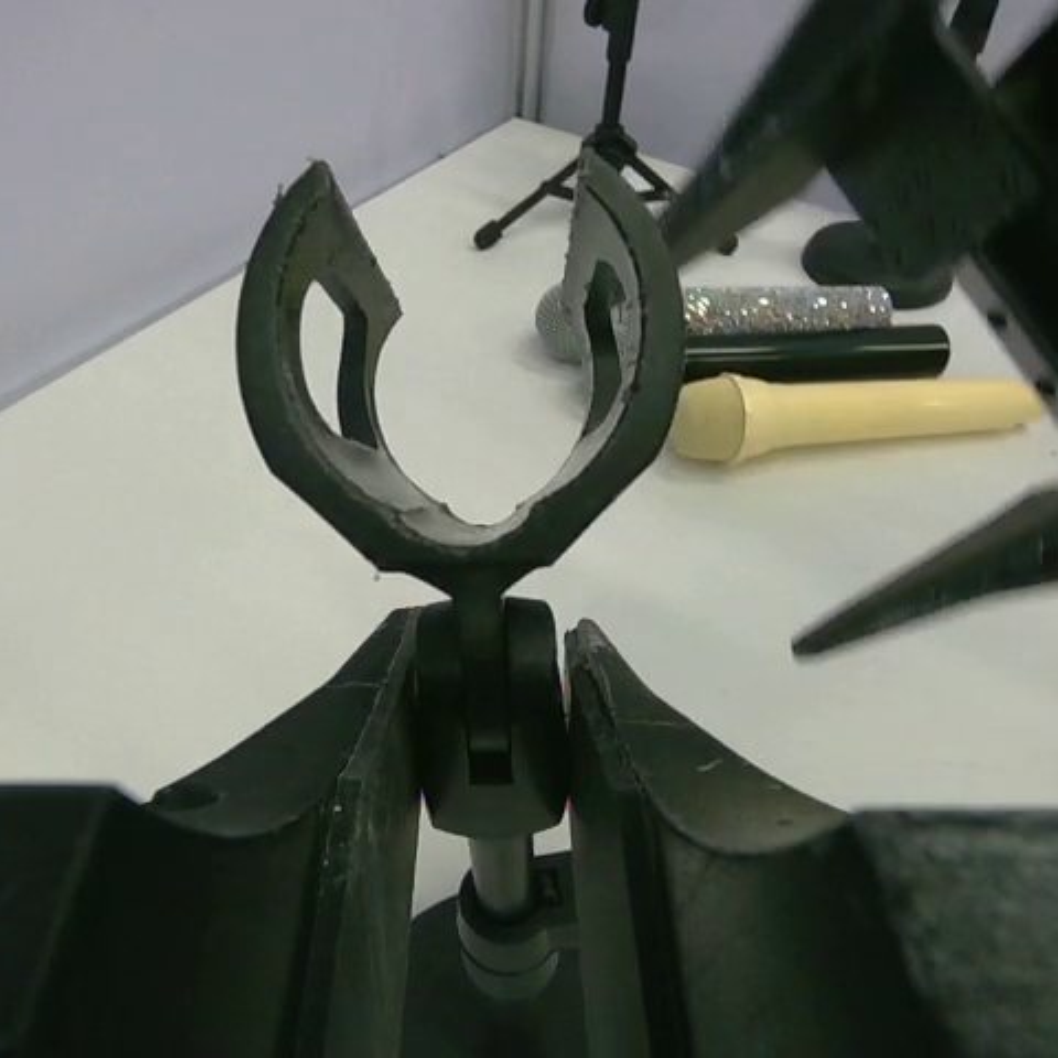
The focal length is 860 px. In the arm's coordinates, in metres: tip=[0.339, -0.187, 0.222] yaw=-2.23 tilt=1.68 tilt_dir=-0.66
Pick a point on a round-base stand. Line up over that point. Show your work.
Round-base stand: at (455, 1019)
Spot straight below the gripper: (496, 1004)
Error right in the picture ≈ -0.013 m
Error up in the picture ≈ -0.004 m
Picture right, in the arm's axes = (cos(yaw), sin(yaw)) = (cos(-2.23), sin(-2.23)) = (-0.612, -0.790)
Picture up, in the arm's axes = (-sin(yaw), cos(yaw)) = (0.790, -0.612)
Move = error right × picture right + error up × picture up = -0.013 × (-0.612, -0.790) + (-0.004) × (0.790, -0.612) = (0.005, 0.013) m
Target = tip + move = (0.339, -0.187) + (0.005, 0.013) = (0.344, -0.174) m
Distance to move = √(0.005² + 0.013²) = 0.014 m
Lined up to begin with (within 0.02 m)? 0.014 < 0.02, so yes
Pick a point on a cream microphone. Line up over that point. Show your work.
Cream microphone: at (732, 417)
Spot straight below the gripper: (496, 1004)
Error right in the picture ≈ 0.126 m
Error up in the picture ≈ 0.281 m
Picture right, in the arm's axes = (cos(yaw), sin(yaw)) = (cos(-2.23), sin(-2.23)) = (-0.612, -0.790)
Picture up, in the arm's axes = (-sin(yaw), cos(yaw)) = (0.790, -0.612)
Move = error right × picture right + error up × picture up = 0.126 × (-0.612, -0.790) + 0.281 × (0.790, -0.612) = (0.145, -0.272) m
Target = tip + move = (0.339, -0.187) + (0.145, -0.272) = (0.484, -0.459) m
Distance to move = √(0.145² + (-0.272)²) = 0.308 m
Lined up to begin with (within 0.02 m)? 0.308 ≥ 0.02, so no
